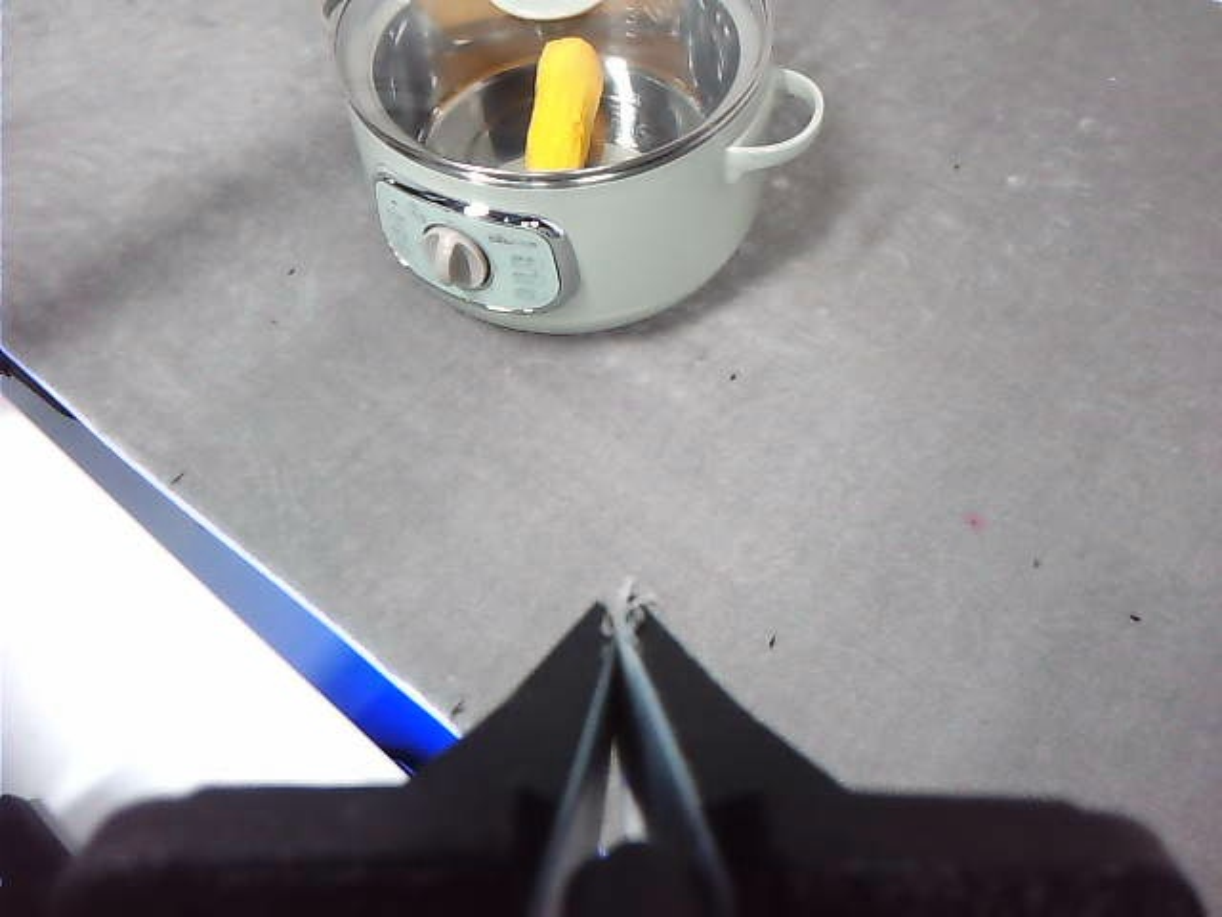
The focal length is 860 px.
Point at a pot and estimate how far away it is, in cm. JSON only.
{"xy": [596, 247], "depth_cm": 46.1}
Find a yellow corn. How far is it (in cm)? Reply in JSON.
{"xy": [566, 86], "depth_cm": 52.9}
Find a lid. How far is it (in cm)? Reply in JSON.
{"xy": [440, 71], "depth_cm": 55.1}
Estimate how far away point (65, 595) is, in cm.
45.8
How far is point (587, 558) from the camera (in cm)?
46.6
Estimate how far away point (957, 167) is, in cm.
60.1
